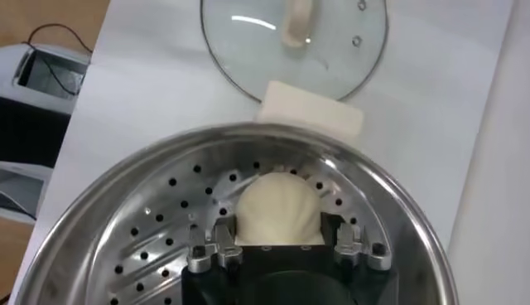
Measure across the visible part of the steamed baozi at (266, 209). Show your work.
Actual size ≈ 7.1 cm
Edge pixels: (236, 209), (320, 209)
Size in pixels = 320 − 236 = 84 px
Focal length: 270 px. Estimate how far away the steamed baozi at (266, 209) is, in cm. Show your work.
Depth = focal length × actual size ÷ size in pixels = 270 × 7.1 ÷ 84 = 22.8 cm
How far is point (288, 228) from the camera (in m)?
0.217
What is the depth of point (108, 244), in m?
0.242
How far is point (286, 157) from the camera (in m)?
0.262
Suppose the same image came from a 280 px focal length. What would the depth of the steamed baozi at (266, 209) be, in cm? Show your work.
Depth = focal length × actual size ÷ size in pixels = 280 × 7.1 ÷ 84 = 23.7 cm
